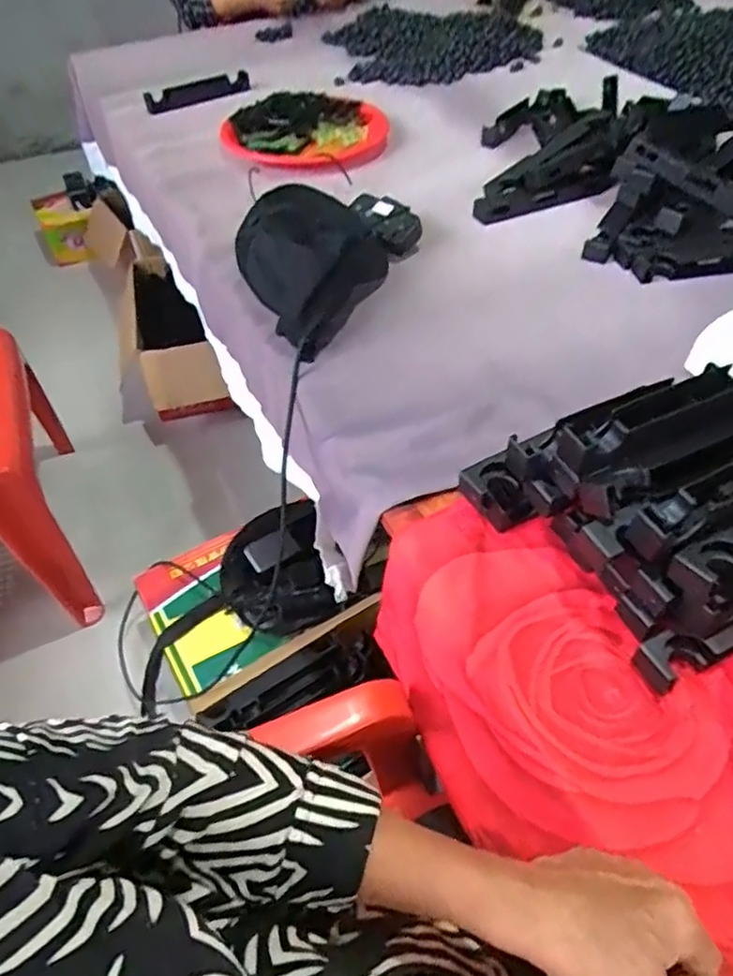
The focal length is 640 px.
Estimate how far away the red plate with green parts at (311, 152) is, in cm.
96.4
